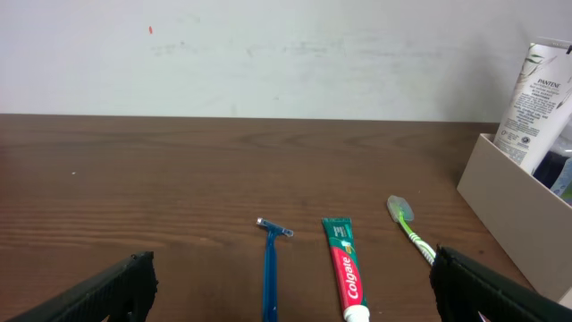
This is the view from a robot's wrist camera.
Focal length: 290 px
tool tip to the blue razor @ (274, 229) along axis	199 mm
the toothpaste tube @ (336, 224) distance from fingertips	256 mm
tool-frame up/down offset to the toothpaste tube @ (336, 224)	down 145 mm
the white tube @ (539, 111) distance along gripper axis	234 mm
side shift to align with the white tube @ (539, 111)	right 273 mm
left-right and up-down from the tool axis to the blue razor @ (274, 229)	left 14 mm, then down 148 mm
